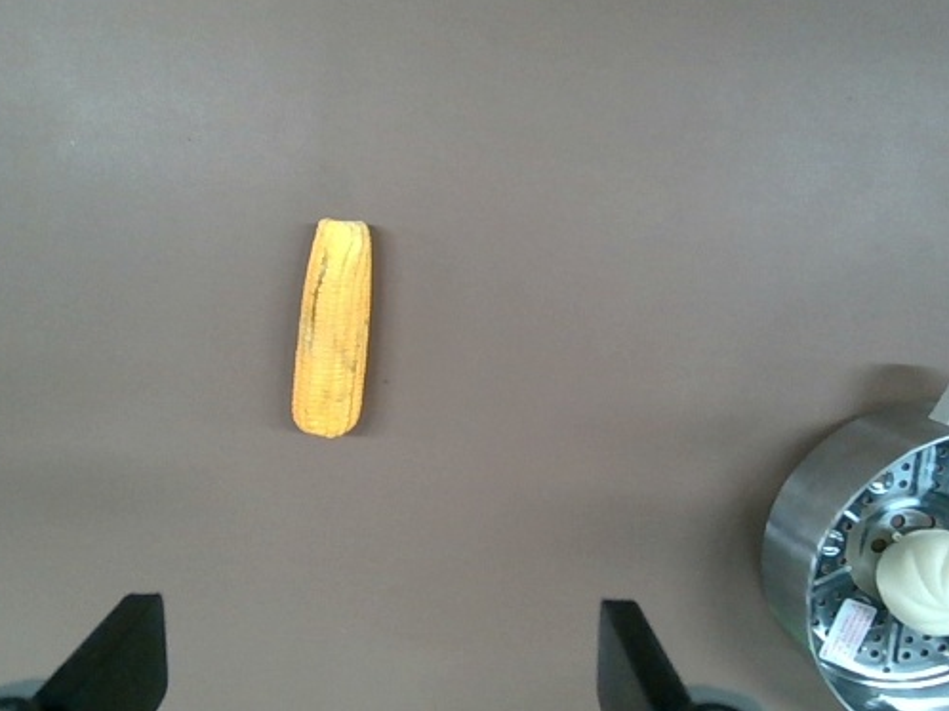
Q: Would moving the gripper 14 cm in its pointing direction leave it still before the perforated steel steamer at (807,555)? Answer in JSON.
A: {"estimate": true}
Q: Sideways move to line up with the perforated steel steamer at (807,555), please. Give it in cm. Answer in JSON. Use signs: + is right.
A: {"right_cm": 26.9}
